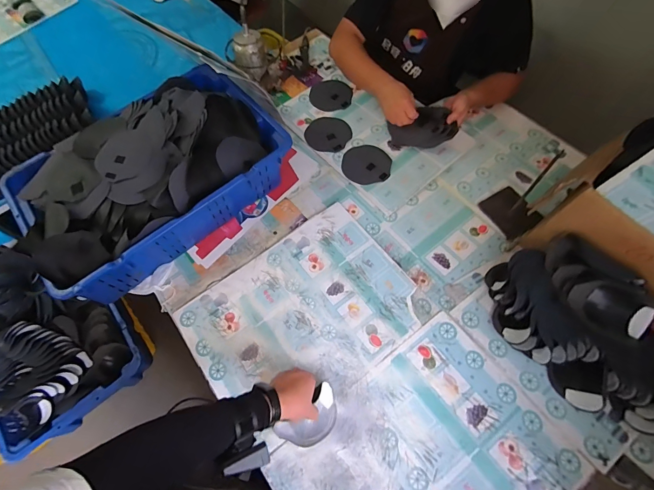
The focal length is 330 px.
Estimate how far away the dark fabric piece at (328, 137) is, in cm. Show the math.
Opposite edges: (303, 134), (352, 134)
True size ≈ 15.5 cm
Size in the image = 352 − 303 = 49 px
Distance = focal length × true size / size in the image = 330 × 15.5 / 49 = 104.4 cm
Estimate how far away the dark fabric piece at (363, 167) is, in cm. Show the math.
Opposite edges: (340, 165), (391, 165)
True size ≈ 15.3 cm
Size in the image = 391 − 340 = 51 px
Distance = focal length × true size / size in the image = 330 × 15.3 / 51 = 99.0 cm
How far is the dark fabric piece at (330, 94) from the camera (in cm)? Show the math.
Opposite edges: (308, 95), (353, 95)
True size ≈ 15.1 cm
Size in the image = 353 − 308 = 45 px
Distance = focal length × true size / size in the image = 330 × 15.1 / 45 = 110.7 cm
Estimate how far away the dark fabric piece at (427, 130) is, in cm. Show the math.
Opposite edges: (388, 143), (448, 115)
True size ≈ 19.7 cm
Size in the image = √((448 − 388)² + (143 − 115)²) = 66 px
Distance = focal length × true size / size in the image = 330 × 19.7 / 66 = 98.5 cm
